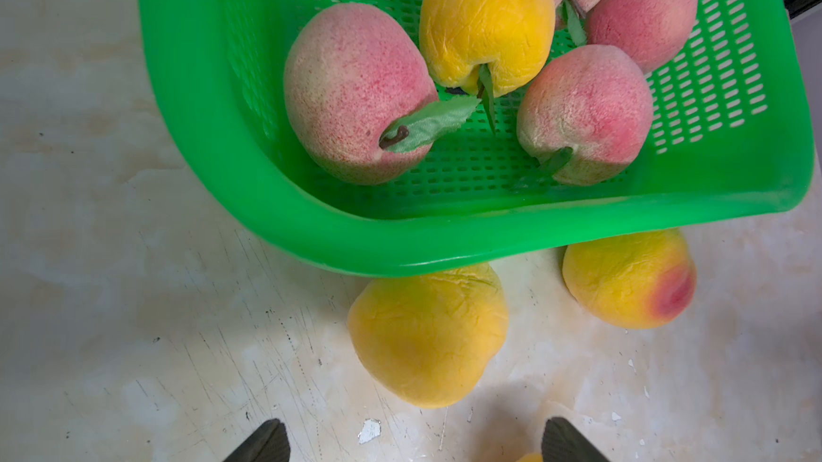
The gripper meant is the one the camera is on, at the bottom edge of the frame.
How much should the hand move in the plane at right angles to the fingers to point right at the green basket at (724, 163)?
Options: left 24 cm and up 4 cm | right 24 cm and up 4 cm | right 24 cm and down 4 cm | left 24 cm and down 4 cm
right 24 cm and up 4 cm
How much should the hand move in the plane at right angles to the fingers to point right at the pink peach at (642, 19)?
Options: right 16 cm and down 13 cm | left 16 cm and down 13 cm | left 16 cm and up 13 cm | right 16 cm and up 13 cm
right 16 cm and up 13 cm
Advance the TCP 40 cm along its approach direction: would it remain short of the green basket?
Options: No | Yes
No
